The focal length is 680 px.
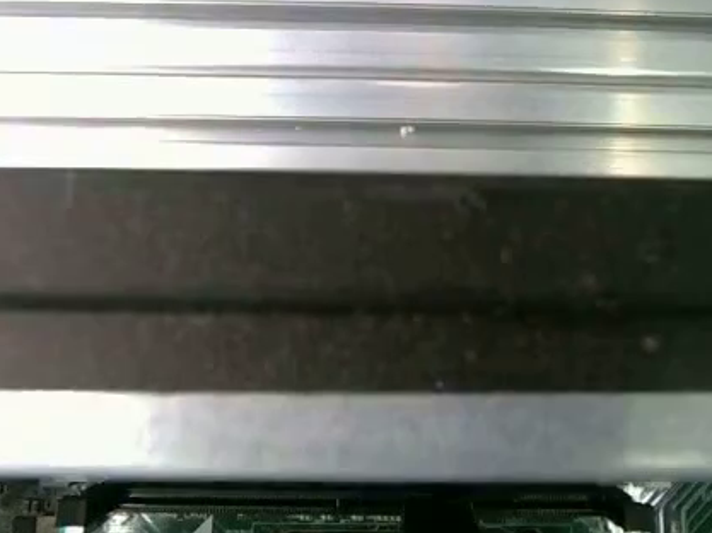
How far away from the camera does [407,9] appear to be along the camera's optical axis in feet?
0.749

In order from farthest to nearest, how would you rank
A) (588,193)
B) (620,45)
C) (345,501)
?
(620,45), (345,501), (588,193)

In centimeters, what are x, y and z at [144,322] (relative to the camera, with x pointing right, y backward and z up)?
(-1.3, -4.3, -0.3)

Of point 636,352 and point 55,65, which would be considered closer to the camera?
point 636,352

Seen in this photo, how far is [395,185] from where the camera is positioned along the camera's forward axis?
4.2 centimetres

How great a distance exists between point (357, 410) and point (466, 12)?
0.213m

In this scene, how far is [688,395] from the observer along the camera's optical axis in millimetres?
44

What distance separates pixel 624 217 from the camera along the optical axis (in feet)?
0.134

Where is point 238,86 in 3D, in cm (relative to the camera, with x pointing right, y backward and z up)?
(-4.0, -23.0, 6.1)

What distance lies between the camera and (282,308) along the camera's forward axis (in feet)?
0.139

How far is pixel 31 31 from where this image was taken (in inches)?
9.14

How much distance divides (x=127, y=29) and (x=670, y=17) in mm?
188

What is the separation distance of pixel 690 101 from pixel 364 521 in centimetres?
17.5

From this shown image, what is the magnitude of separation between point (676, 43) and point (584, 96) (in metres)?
0.039

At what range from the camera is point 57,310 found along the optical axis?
0.043m

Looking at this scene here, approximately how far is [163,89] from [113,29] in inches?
1.06

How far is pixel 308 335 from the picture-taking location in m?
0.042

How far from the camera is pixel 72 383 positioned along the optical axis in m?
0.043

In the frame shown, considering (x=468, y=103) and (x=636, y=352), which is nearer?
(x=636, y=352)

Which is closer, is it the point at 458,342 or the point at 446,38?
the point at 458,342

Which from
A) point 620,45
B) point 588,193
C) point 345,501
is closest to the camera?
point 588,193

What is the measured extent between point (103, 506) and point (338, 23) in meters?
0.164

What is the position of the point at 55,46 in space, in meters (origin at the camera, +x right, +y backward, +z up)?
(-0.102, -0.232, 0.075)
